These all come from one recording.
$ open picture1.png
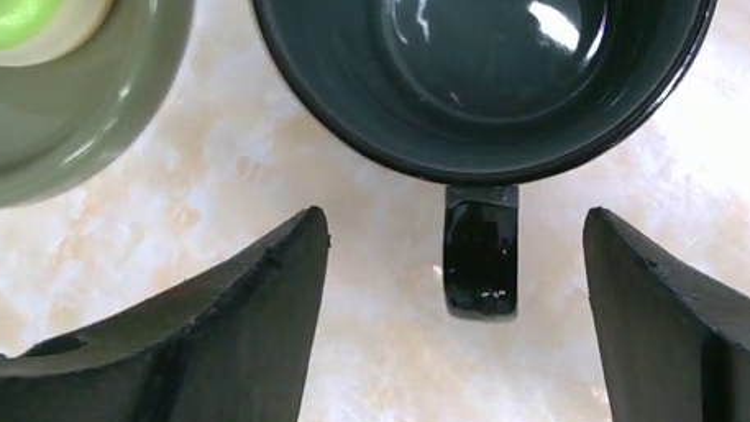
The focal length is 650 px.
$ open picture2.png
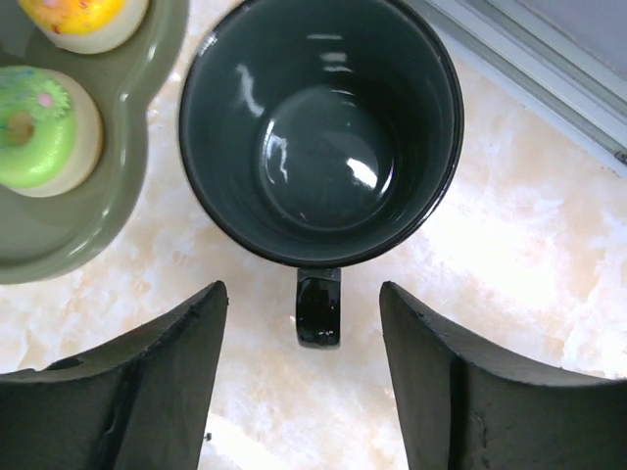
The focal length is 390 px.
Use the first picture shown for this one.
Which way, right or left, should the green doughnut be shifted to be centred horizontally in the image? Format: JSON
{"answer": "right"}
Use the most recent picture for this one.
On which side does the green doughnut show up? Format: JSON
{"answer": "left"}
